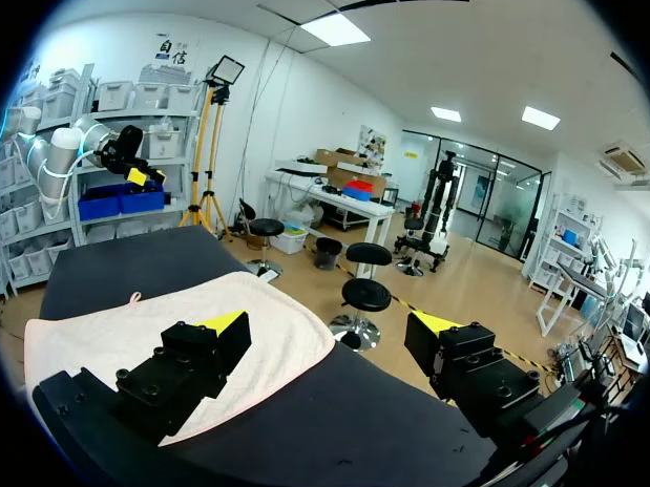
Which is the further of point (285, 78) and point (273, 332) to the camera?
point (285, 78)

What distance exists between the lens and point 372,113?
12.980 ft

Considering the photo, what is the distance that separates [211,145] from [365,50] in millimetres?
2254

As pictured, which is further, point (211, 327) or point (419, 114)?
point (419, 114)

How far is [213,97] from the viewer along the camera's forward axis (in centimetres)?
162.5

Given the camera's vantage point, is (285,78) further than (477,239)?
No

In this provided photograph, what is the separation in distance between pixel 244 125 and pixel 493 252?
16.451 ft

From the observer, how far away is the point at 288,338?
15.98 inches

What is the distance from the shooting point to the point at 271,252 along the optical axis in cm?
242.8

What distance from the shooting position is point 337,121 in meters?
3.384

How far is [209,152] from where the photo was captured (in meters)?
1.966

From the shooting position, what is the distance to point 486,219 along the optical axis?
4.030m

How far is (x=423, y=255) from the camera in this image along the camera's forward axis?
3035mm

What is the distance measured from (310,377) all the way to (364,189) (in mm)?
1962

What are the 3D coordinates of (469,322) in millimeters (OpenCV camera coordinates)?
(1330, 742, 1630)

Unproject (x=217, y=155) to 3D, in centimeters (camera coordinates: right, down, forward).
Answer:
(-124.1, -100.2, 219.9)

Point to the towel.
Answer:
(127, 338)

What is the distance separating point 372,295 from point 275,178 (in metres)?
1.845
